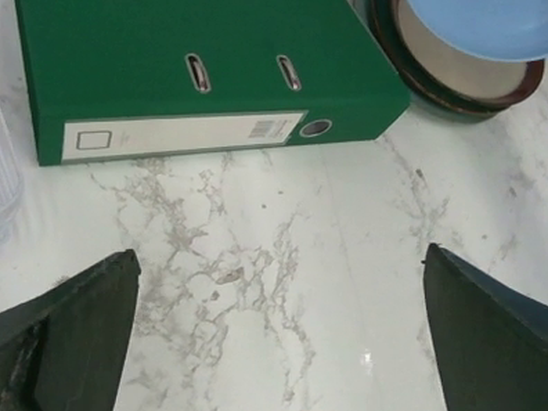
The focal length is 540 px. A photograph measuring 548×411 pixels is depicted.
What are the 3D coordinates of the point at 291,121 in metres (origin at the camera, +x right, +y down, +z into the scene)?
(0.015, -0.072, 0.461)

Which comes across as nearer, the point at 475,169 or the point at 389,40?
the point at 389,40

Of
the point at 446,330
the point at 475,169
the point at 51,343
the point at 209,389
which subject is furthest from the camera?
the point at 475,169

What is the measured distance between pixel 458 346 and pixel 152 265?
1.096 feet

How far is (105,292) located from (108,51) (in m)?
0.319

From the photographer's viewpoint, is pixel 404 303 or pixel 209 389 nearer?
pixel 209 389

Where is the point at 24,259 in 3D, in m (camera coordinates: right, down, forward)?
(-0.178, 0.039, 0.390)

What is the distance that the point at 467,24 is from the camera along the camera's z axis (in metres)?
0.502

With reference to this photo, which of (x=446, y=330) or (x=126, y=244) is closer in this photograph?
(x=446, y=330)

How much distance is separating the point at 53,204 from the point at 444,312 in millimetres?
351

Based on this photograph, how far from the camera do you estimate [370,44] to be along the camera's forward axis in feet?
1.709

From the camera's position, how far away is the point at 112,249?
41.7 centimetres

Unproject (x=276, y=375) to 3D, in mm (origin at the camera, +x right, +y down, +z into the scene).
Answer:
(2, 135, 431)

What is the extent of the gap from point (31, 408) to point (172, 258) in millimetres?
345

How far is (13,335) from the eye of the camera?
0.089 metres

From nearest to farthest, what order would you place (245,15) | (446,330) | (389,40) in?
1. (446,330)
2. (245,15)
3. (389,40)

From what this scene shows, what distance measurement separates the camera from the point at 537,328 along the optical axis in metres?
0.089

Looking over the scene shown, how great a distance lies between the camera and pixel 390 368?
473 millimetres

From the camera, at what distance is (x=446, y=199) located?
566 millimetres

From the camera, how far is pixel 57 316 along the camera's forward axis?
9.9cm

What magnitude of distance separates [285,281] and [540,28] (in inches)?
12.89

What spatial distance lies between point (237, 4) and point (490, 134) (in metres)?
0.337

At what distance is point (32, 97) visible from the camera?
39.3 cm
